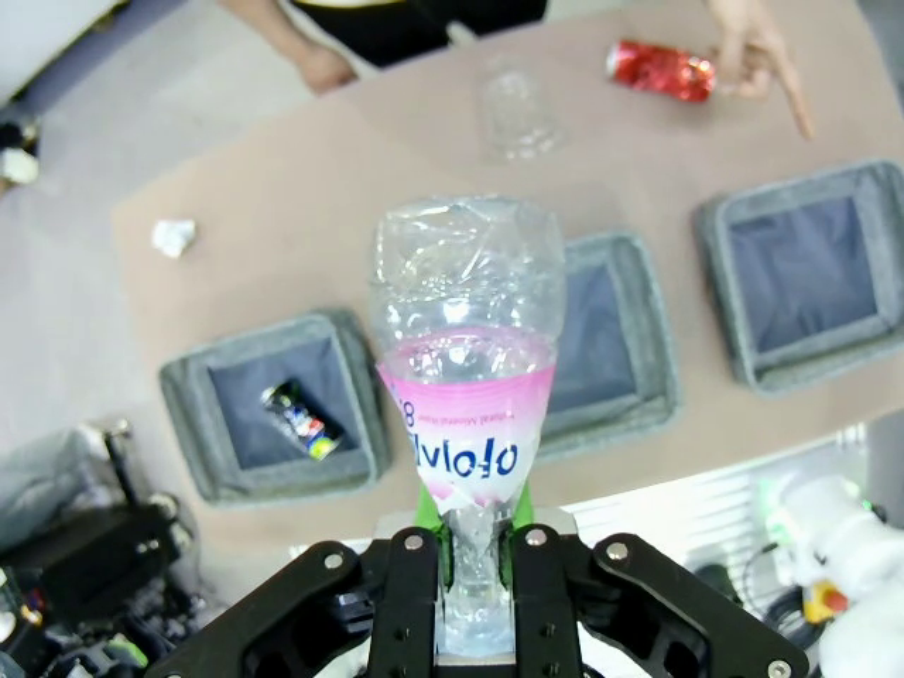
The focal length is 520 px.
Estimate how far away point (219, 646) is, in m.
0.077
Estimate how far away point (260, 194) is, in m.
0.650
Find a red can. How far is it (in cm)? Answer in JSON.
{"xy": [670, 71], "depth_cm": 49.2}
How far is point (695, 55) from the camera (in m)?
0.513
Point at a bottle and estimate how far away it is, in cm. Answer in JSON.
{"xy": [469, 269], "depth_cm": 10.4}
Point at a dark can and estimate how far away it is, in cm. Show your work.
Pixel: (302, 427)
Edges: (272, 387), (328, 452)
Apparent size = √((328 - 272)² + (452 - 387)²) = 86 px
Actual size ≈ 11.0 cm
Distance = focal length · actual size / apparent size = 520 · 11.0 / 86 = 66.5 cm
